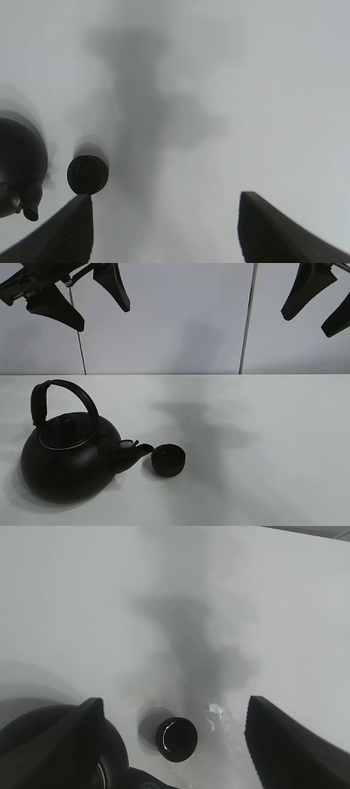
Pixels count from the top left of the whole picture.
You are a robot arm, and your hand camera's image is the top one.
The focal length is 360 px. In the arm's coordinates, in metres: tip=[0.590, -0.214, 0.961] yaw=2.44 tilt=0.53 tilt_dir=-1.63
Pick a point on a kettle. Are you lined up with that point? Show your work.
Kettle: pixel (2, 168)
Where the gripper would land: (244, 183)
Offset right in the picture ≈ -0.202 m
Offset up in the picture ≈ 0.018 m
Picture right, in the arm's axes = (cos(yaw), sin(yaw)) = (cos(2.44), sin(2.44)) = (-0.764, 0.645)
Picture up, in the arm's axes = (-sin(yaw), cos(yaw)) = (-0.645, -0.764)
Move = offset right × picture right + offset up × picture up = -0.202 × (-0.764, 0.645) + 0.018 × (-0.645, -0.764) = (0.143, -0.144) m
Goal = tip + move = (0.590, -0.214) + (0.143, -0.144) = (0.733, -0.358) m
Length of the move = √(0.143² + (-0.144)²) = 0.203 m
Lined up (within 0.02 m)? 0.203 ≥ 0.02, so no
